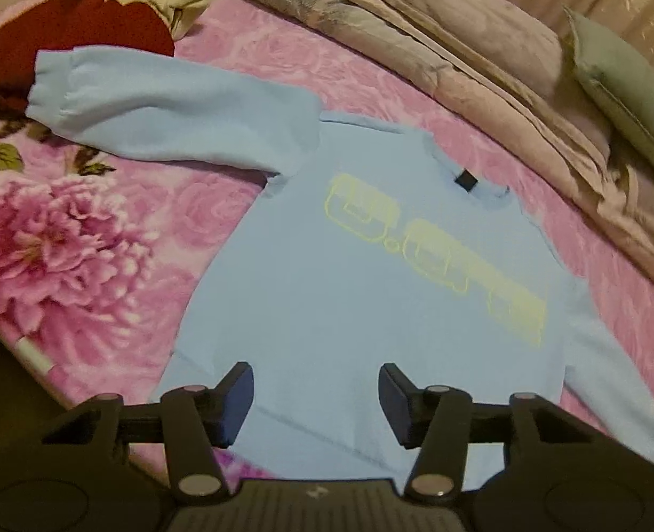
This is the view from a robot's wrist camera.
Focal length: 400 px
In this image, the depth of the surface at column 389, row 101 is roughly 655 millimeters.
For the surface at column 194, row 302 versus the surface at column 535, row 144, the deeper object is the surface at column 535, row 144.
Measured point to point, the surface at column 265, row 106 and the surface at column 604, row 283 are 685 millimeters apart.
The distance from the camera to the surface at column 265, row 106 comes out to 517 millimeters.
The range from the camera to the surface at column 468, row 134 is 681 millimeters.
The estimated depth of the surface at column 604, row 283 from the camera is 634 millimeters.
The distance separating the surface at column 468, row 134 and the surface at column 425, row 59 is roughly 162 millimeters.
